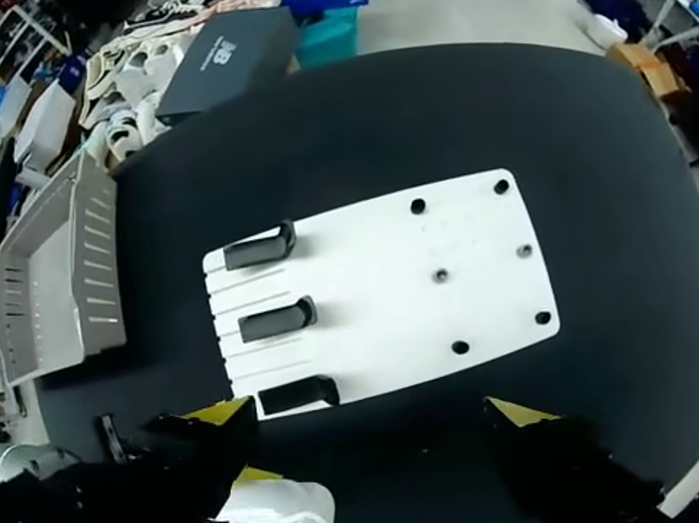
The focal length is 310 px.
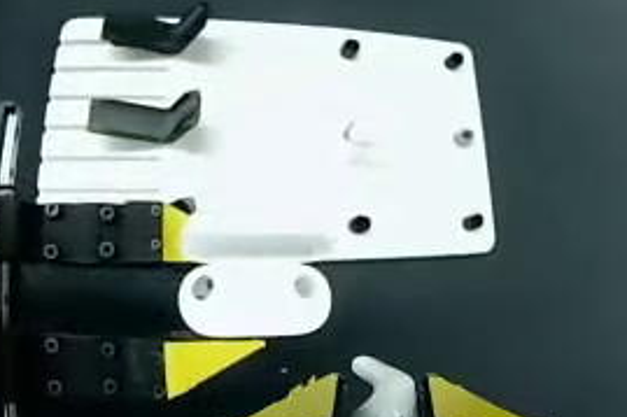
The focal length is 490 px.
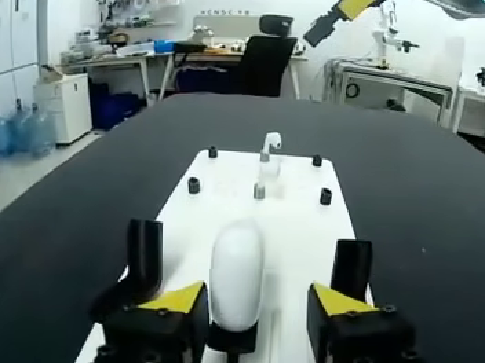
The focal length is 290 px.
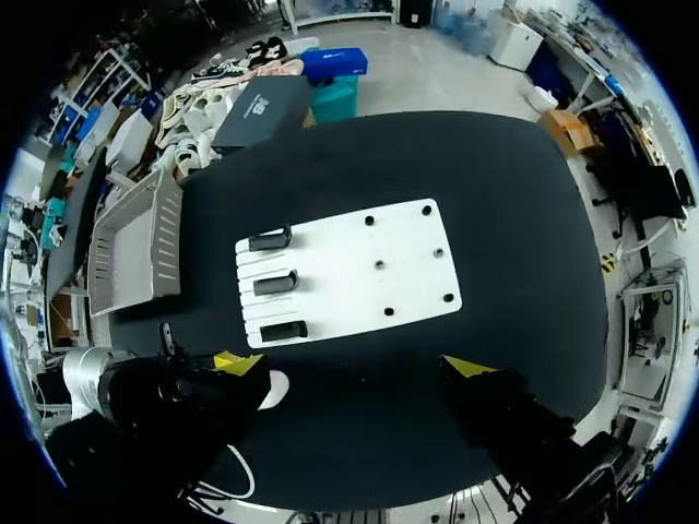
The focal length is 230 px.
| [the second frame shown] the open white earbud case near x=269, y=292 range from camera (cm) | 15 |
